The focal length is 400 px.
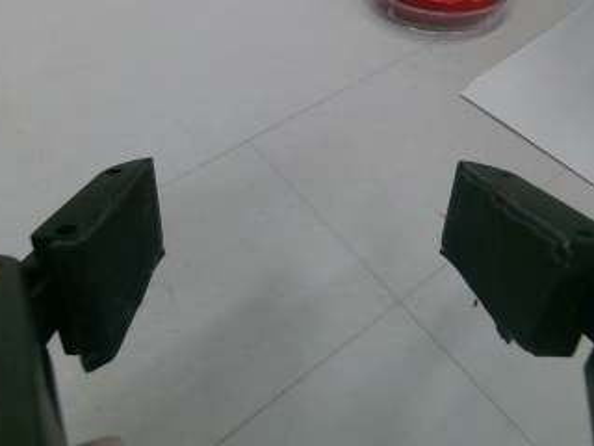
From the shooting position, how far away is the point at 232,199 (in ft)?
0.521

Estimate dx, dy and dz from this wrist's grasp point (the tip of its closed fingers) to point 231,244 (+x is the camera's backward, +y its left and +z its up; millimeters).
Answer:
(-41, 24, -12)

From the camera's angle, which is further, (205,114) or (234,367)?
(205,114)

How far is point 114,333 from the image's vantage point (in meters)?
0.074

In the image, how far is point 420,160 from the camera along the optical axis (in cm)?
17.2

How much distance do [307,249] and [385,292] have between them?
0.031 m

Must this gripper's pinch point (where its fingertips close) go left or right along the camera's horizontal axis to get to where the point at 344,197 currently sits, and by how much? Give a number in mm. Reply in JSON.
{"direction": "right", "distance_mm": 19}

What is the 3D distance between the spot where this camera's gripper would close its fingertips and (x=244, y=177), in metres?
0.063

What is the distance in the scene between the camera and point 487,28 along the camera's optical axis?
0.222 metres

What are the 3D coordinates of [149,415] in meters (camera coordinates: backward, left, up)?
(-0.116, 0.044, -0.057)

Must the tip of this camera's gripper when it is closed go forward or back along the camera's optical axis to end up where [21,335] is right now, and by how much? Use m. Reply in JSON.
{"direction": "back", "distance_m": 0.057}

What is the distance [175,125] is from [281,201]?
0.064m

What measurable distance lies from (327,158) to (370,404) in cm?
9.6

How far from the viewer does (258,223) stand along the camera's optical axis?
0.503 ft

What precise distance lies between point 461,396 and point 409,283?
0.038m

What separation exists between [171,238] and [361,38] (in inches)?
5.86

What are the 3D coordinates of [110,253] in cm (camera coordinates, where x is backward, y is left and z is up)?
(-7.3, 3.5, -0.6)

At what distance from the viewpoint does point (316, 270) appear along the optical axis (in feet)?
0.470

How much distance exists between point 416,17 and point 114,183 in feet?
0.640

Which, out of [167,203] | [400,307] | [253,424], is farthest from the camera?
[167,203]

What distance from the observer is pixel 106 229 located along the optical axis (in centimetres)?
7.3

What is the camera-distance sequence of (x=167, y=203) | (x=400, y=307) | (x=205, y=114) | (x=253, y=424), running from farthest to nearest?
(x=205, y=114) → (x=167, y=203) → (x=400, y=307) → (x=253, y=424)

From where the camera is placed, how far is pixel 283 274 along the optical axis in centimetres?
14.2

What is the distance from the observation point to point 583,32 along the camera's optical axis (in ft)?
0.713

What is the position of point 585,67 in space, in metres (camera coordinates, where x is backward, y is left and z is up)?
(-0.203, -0.141, 0.076)

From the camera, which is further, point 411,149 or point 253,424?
point 411,149

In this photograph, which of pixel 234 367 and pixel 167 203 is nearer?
pixel 234 367
